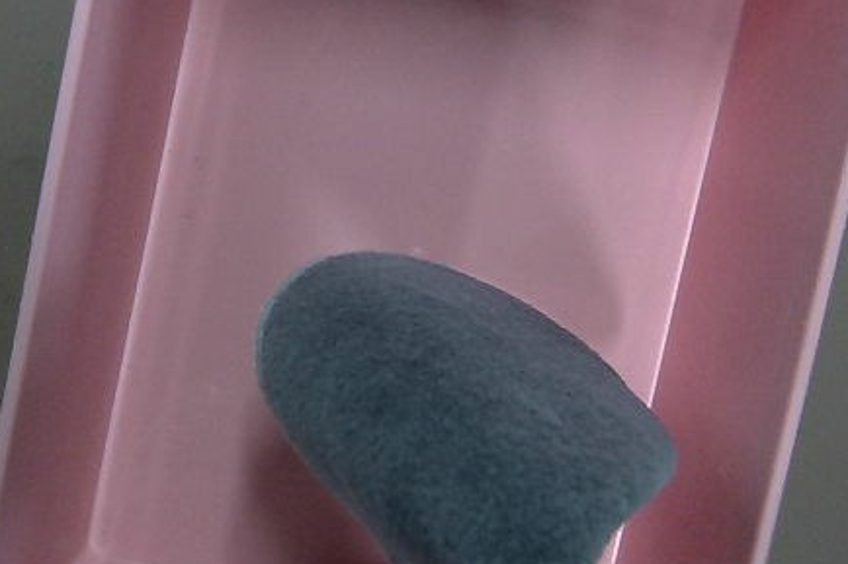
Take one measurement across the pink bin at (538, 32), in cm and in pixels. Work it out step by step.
Physical size: about 24.0 cm
Edges: (49, 169), (822, 312)
Size in the image = sqrt((822 - 49)^2 + (312 - 169)^2) = 786 px
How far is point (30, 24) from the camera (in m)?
0.367
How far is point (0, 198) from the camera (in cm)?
37.0
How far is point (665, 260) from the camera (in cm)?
38.3
